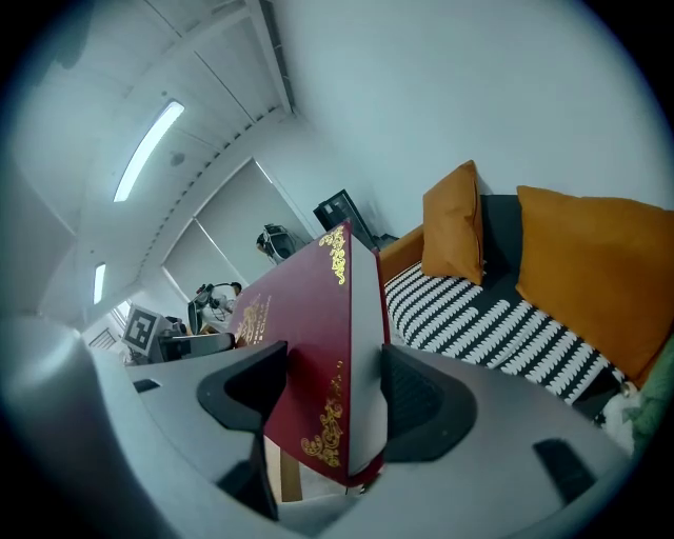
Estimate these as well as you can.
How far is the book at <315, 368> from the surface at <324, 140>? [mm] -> 2790
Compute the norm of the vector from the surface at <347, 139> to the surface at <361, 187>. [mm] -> 780
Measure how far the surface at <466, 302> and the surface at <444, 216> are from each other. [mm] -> 381
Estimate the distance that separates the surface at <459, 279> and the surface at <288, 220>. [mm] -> 2718
